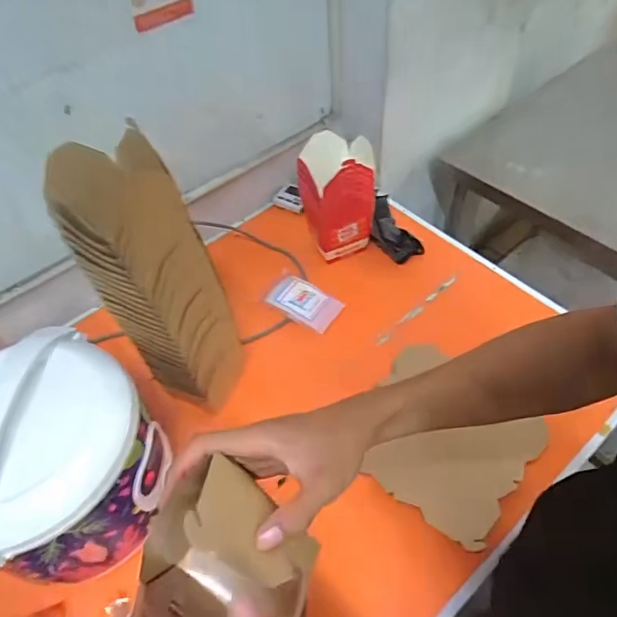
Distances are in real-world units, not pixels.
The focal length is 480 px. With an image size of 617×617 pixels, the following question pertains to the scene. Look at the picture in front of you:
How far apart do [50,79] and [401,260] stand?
2.100 ft

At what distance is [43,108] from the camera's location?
25.89 inches

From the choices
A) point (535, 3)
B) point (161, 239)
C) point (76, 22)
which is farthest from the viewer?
point (535, 3)

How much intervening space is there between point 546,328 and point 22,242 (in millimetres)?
740

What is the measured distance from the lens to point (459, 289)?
91.4 centimetres

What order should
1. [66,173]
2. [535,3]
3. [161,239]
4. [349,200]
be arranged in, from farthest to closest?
[535,3]
[349,200]
[161,239]
[66,173]

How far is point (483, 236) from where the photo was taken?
1.732 metres

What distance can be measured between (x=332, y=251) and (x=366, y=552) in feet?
1.757

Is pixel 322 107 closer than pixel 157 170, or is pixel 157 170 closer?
pixel 157 170

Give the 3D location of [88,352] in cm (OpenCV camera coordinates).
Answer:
(-26.9, 5.4, 59.1)

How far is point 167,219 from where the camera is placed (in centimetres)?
53.0

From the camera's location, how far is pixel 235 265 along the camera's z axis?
1.014 m

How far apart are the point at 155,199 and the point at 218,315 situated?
195 mm

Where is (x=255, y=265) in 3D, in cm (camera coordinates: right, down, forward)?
(-11.1, -9.1, 101.6)

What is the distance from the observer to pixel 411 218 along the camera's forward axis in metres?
1.043

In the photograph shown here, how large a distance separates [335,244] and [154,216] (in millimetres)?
472

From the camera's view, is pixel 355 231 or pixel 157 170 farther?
pixel 355 231

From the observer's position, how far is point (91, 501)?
1.684 ft

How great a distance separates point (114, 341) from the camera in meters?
0.846

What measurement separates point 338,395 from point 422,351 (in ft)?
0.565

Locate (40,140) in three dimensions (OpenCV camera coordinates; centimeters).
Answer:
(-37.4, -23.5, 67.5)

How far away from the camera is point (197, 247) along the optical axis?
59.3 centimetres

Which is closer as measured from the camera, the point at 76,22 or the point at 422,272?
the point at 76,22
